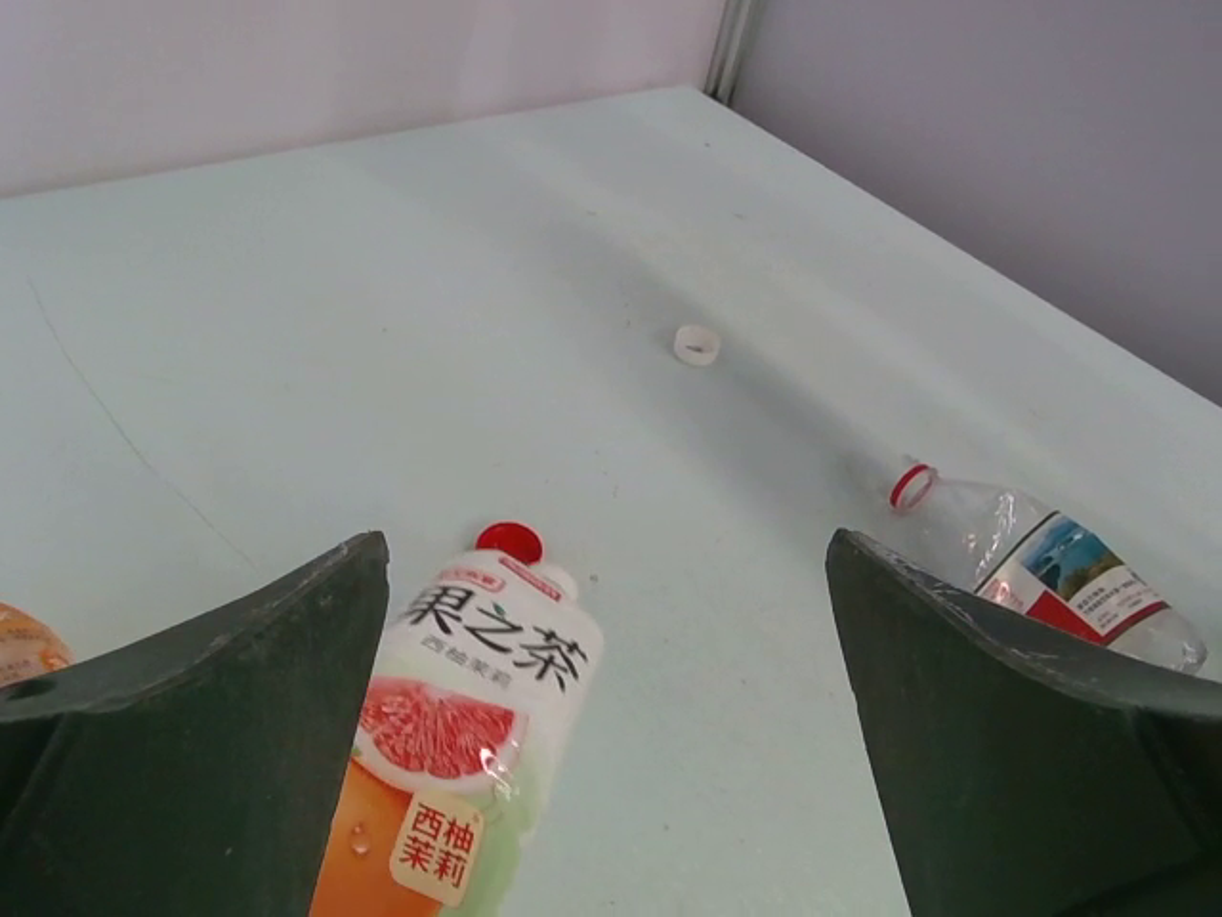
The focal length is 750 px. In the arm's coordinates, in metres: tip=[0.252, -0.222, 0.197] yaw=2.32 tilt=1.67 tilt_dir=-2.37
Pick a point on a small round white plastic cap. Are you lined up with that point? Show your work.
Small round white plastic cap: pixel (697, 344)
Where the gripper would land if lowered vertically: (526, 854)
Offset right in the image ≈ 0.089 m
Offset up in the image ≈ 0.326 m
Image right, in the arm's axes = (cos(yaw), sin(yaw)) = (cos(2.32), sin(2.32)) = (-0.681, 0.732)
Image up, in the arm's axes = (-sin(yaw), cos(yaw)) = (-0.732, -0.681)
Move = offset right × image right + offset up × image up = 0.089 × (-0.681, 0.732) + 0.326 × (-0.732, -0.681) = (-0.299, -0.157) m
Target = tip + move = (0.252, -0.222) + (-0.299, -0.157) = (-0.047, -0.379) m
Distance to move = √((-0.299)² + (-0.157)²) = 0.338 m
Lined up (within 0.02 m)? 0.338 ≥ 0.02, so no
